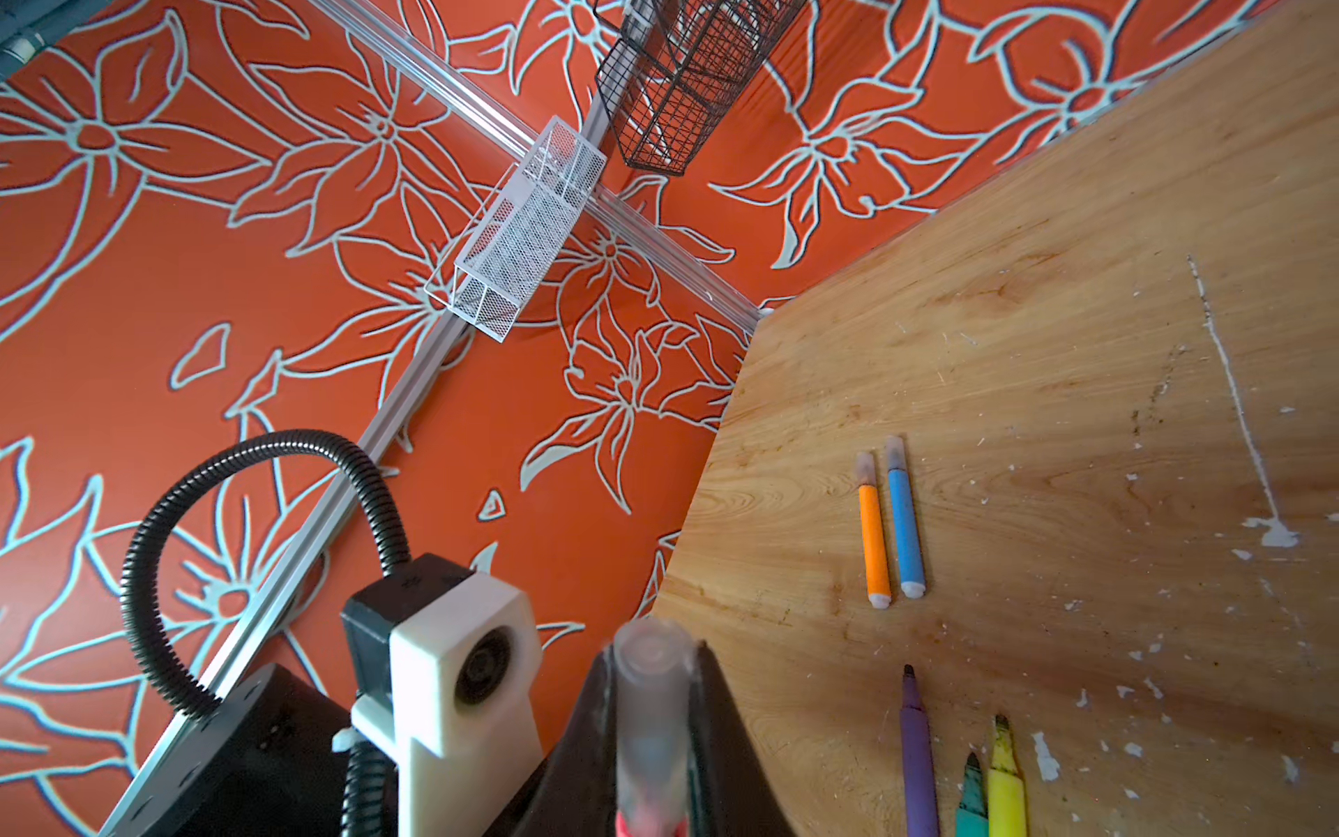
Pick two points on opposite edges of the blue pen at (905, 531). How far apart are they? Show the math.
Physical span ≈ 13.3 cm
Edges: (892, 437), (915, 598)
Span in the image = √((915 − 892)² + (598 − 437)²) = 163 px
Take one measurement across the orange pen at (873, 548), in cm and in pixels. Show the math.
Physical span ≈ 13.5 cm
Edges: (861, 452), (881, 608)
Span in the image = √((881 − 861)² + (608 − 452)²) = 157 px
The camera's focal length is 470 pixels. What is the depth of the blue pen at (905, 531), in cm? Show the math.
Distance from the camera = focal length × physical span / span in the image = 470 × 13.3 / 163 = 38.3 cm
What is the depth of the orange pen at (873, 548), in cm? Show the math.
Distance from the camera = focal length × physical span / span in the image = 470 × 13.5 / 157 = 40.4 cm
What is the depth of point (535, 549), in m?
0.656
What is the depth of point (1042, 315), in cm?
36.0
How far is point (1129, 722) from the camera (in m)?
0.218
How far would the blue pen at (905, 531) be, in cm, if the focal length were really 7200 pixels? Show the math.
Distance from the camera = focal length × physical span / span in the image = 7200 × 13.3 / 163 = 587.5 cm
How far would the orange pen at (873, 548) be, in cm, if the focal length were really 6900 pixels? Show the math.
Distance from the camera = focal length × physical span / span in the image = 6900 × 13.5 / 157 = 593.3 cm
